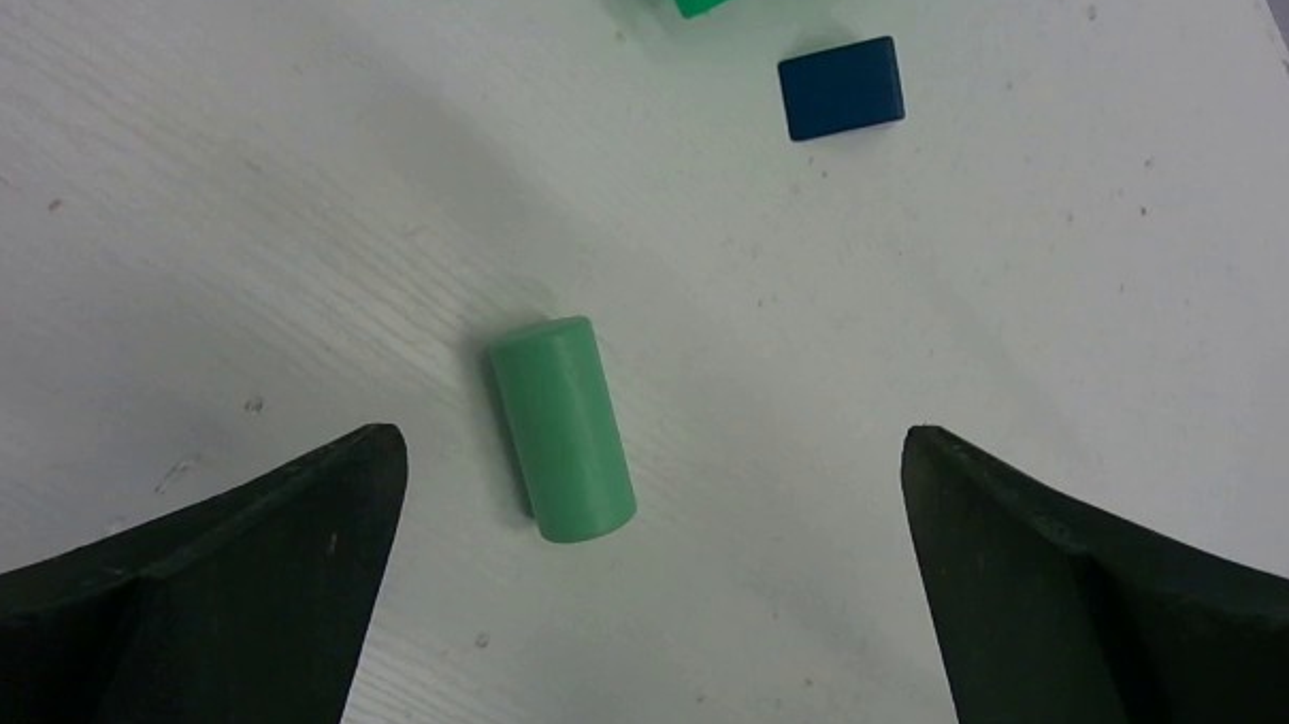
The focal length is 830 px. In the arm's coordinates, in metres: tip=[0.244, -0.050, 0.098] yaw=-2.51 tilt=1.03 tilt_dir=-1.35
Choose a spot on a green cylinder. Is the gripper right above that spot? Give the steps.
Green cylinder: pixel (565, 429)
Spot straight below the gripper: (457, 452)
Gap right in the picture ≈ 0.020 m
Gap up in the picture ≈ 0.007 m
Picture right, in the arm's axes = (cos(yaw), sin(yaw)) = (cos(-2.51), sin(-2.51)) = (-0.807, -0.590)
Picture up, in the arm's axes = (-sin(yaw), cos(yaw)) = (0.590, -0.807)
Move = gap right · picture right + gap up · picture up = 0.020 · (-0.807, -0.590) + 0.007 · (0.590, -0.807) = (-0.012, -0.017) m
New position = tip + move = (0.244, -0.050) + (-0.012, -0.017) = (0.232, -0.067) m
Length of the move = √((-0.012)² + (-0.017)²) = 0.021 m
Lined up (within 0.02 m)? 0.021 ≥ 0.02, so no
